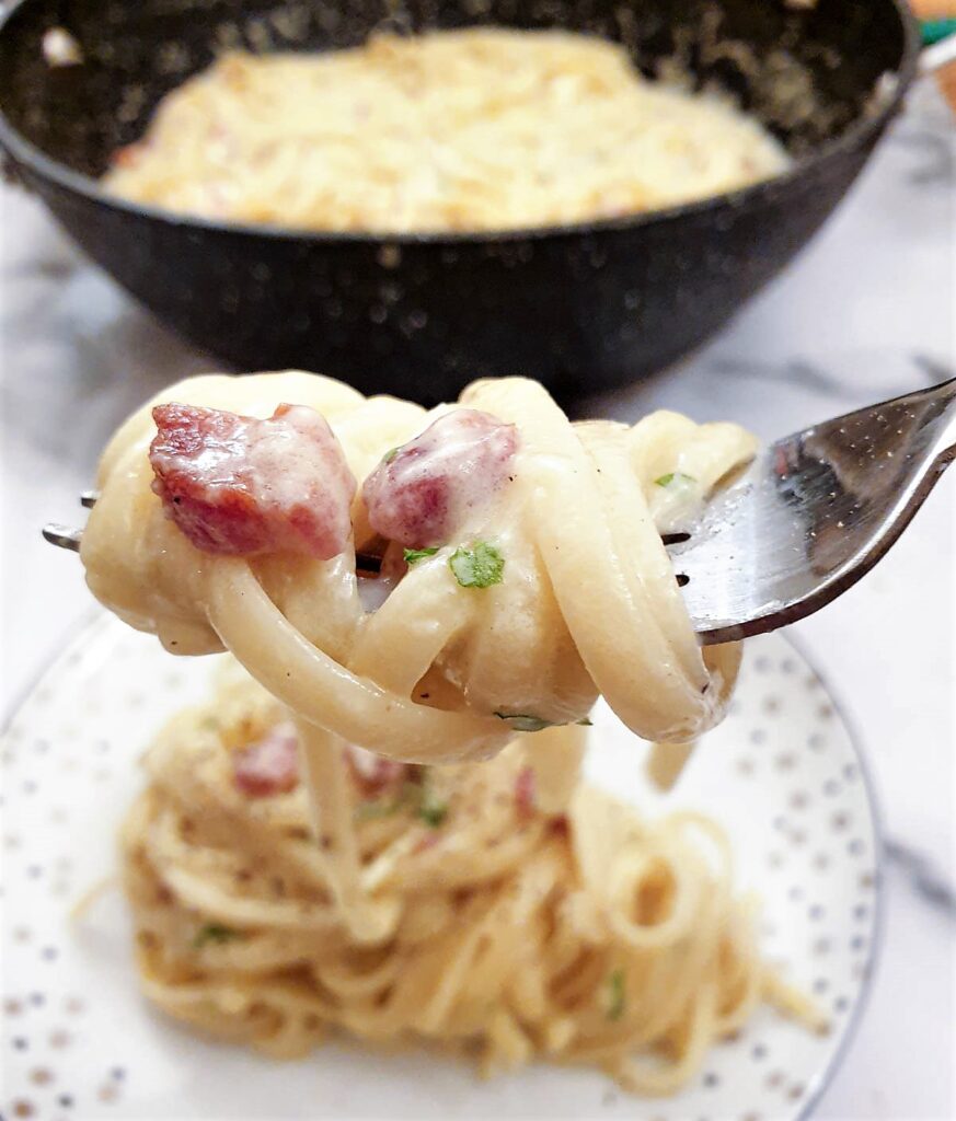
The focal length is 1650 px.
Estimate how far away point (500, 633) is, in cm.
15.9
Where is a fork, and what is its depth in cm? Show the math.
Location: (790, 512)
Edges: (49, 540), (951, 459)
Size in pixels = √((951 - 49)² + (540 - 459)²) = 906 px
Actual size ≈ 9.0 cm
Depth = focal length · actual size / size in pixels = 1650 · 9.0 / 906 = 16.4 cm
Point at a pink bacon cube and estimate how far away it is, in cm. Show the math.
Location: (252, 480)
Edges: (149, 449), (348, 509)
Size in pixels = √((348 - 149)² + (509 - 449)²) = 208 px
Actual size ≈ 2.0 cm
Depth = focal length · actual size / size in pixels = 1650 · 2.0 / 208 = 15.9 cm
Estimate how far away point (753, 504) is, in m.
0.173
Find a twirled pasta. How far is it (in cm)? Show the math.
Location: (428, 619)
Edges: (81, 552), (736, 653)
Size in pixels = √((736 - 81)² + (653 - 552)²) = 663 px
Actual size ≈ 6.5 cm
Depth = focal length · actual size / size in pixels = 1650 · 6.5 / 663 = 16.2 cm
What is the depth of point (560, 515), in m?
0.158
